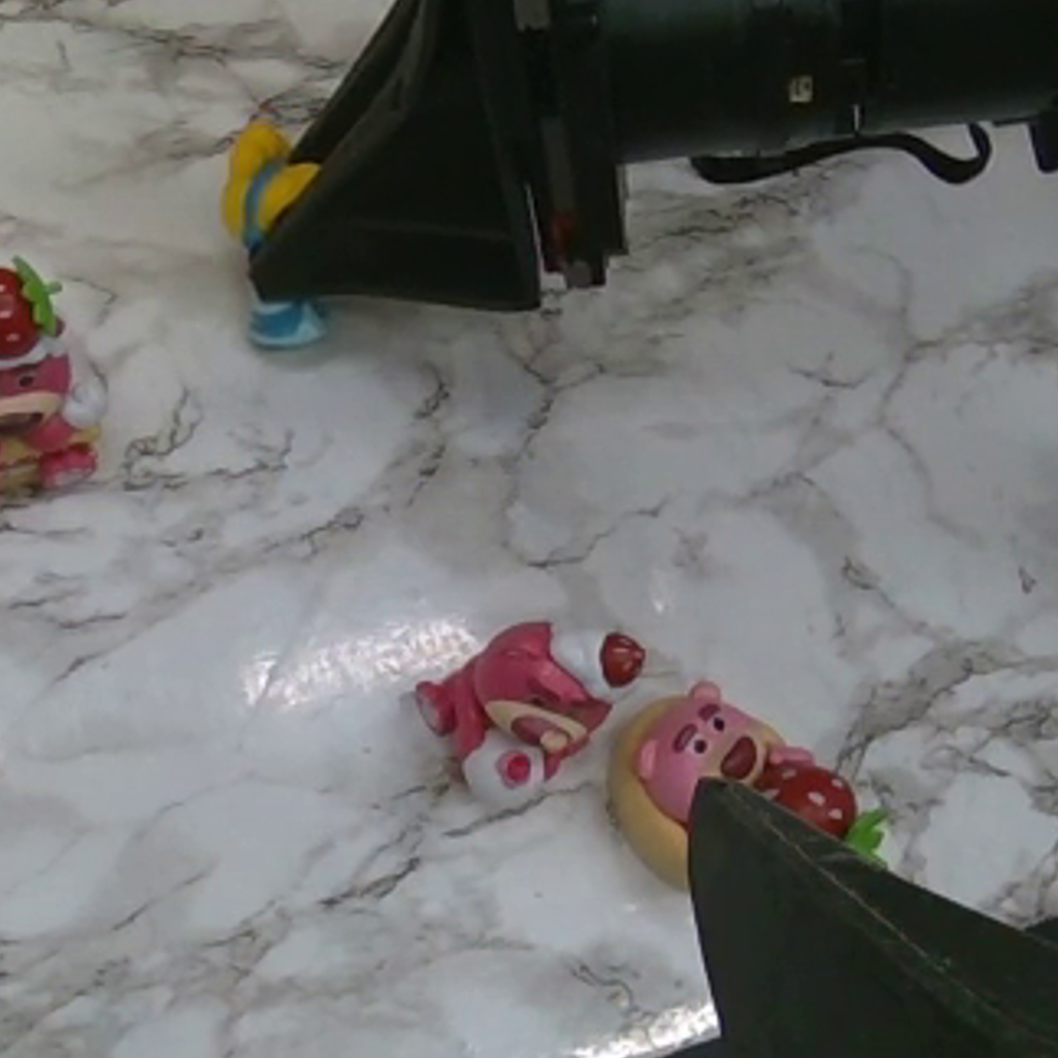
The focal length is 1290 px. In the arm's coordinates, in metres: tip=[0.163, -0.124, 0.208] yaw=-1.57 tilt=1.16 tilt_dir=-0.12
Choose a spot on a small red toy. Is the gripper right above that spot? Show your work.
Small red toy: at (535, 699)
Where the gripper would land: (141, 918)
Error right in the image ≈ 0.091 m
Error up in the image ≈ 0.053 m
Image right, in the arm's axes = (cos(yaw), sin(yaw)) = (cos(-1.57), sin(-1.57)) = (0.001, -1.000)
Image up, in the arm's axes = (-sin(yaw), cos(yaw)) = (1.000, 0.001)
Move = error right * image right + error up * image up = 0.091 * (0.001, -1.000) + 0.053 * (1.000, 0.001) = (0.053, -0.091) m
Target = tip + move = (0.163, -0.124) + (0.053, -0.091) = (0.216, -0.215) m
Length of the move = sqrt(0.053^2 + (-0.091)^2) = 0.105 m
Lined up (within 0.02 m)? 0.105 >= 0.02, so no
